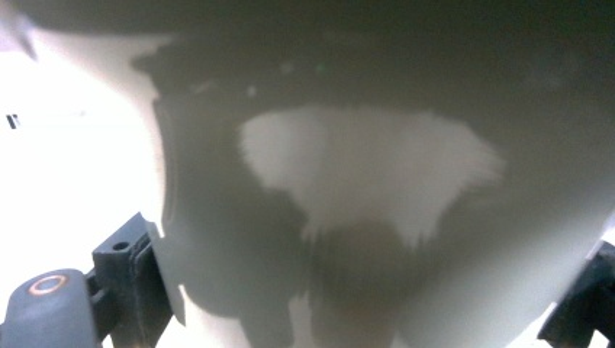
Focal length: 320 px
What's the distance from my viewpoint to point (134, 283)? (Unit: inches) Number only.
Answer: 2.6
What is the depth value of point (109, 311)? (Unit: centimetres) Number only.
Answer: 6.4
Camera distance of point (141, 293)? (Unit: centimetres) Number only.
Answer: 6.7
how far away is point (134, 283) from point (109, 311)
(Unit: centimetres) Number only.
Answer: 0.7
